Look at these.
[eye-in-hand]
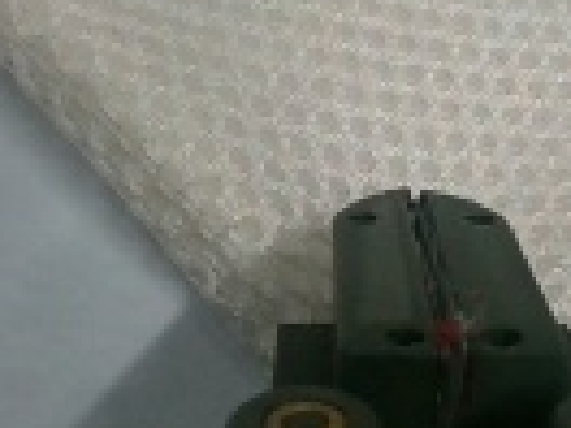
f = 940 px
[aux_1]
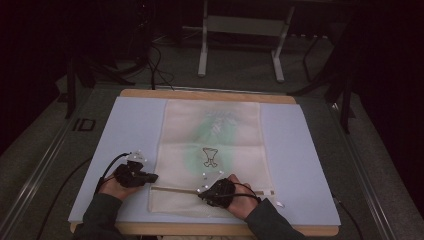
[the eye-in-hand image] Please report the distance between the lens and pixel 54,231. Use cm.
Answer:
11.0 centimeters.
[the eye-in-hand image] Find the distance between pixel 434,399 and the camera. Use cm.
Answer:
7.5 centimeters.
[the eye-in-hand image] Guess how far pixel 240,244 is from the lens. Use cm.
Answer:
11.0 centimeters.
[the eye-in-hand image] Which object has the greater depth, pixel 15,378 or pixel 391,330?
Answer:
Pixel 15,378.
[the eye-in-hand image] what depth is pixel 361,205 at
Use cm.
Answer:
9.8 centimeters.
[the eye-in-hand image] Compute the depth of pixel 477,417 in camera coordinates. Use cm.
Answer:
7.5 centimeters.
